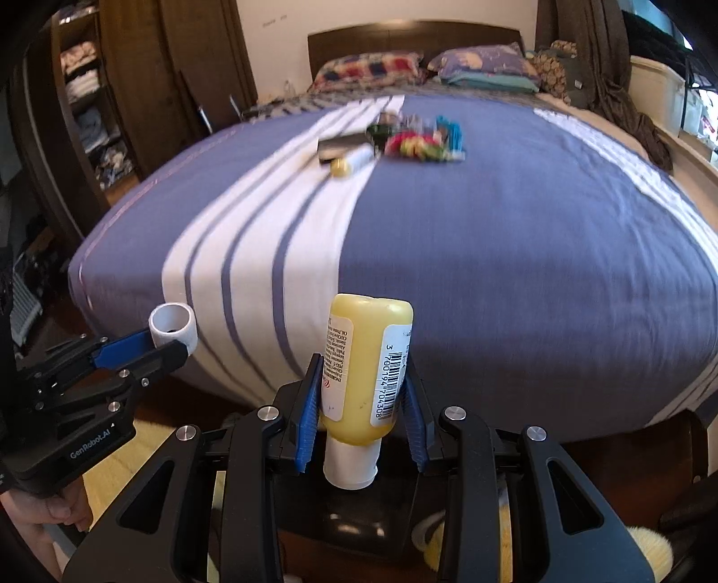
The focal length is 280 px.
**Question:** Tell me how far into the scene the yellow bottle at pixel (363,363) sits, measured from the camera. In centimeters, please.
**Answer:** 9.0 centimeters

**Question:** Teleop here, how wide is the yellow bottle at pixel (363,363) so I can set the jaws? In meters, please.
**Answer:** 0.028 meters

